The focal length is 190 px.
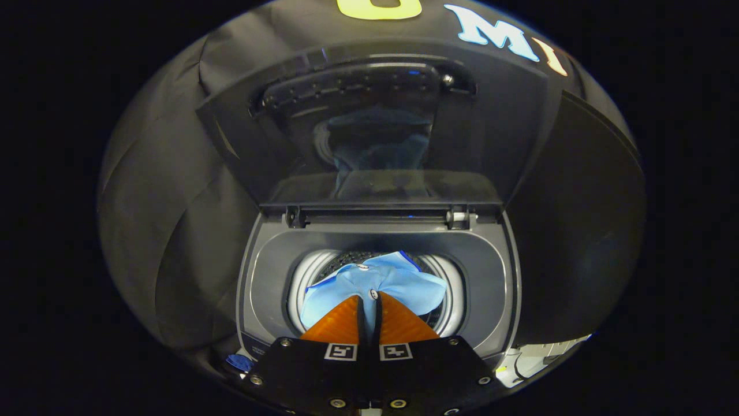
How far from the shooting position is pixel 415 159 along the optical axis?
7.34 inches

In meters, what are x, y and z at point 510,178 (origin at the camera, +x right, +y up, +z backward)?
(0.169, 0.053, -0.186)

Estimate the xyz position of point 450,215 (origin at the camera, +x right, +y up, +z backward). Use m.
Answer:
(0.099, 0.000, -0.234)

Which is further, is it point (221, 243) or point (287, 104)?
point (221, 243)

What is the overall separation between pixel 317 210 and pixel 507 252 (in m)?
0.277

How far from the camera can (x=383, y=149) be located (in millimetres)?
178

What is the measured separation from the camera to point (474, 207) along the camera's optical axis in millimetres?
232

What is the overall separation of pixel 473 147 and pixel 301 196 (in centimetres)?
22.9

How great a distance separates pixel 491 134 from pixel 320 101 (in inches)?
6.40

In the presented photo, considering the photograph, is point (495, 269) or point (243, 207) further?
point (243, 207)

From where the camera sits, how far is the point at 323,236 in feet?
0.885

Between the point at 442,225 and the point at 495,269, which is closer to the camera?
the point at 495,269

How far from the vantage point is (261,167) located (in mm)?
200

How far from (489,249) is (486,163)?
12.0cm

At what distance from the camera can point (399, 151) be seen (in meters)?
0.179

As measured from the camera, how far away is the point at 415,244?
10.15 inches

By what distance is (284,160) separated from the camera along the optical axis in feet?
0.635
